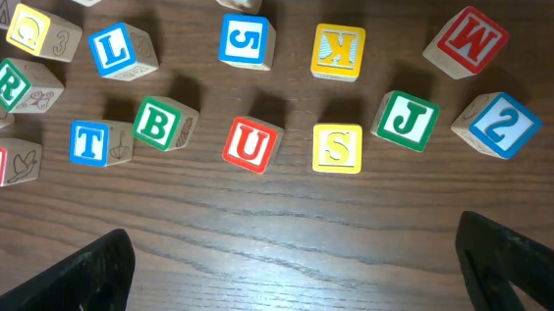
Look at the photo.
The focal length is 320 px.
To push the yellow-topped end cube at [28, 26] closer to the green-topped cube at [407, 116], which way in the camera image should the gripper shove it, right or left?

Right.

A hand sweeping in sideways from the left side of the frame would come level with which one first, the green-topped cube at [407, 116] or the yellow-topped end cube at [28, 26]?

The yellow-topped end cube.

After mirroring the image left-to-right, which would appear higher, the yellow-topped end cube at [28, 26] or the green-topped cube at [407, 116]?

The yellow-topped end cube.

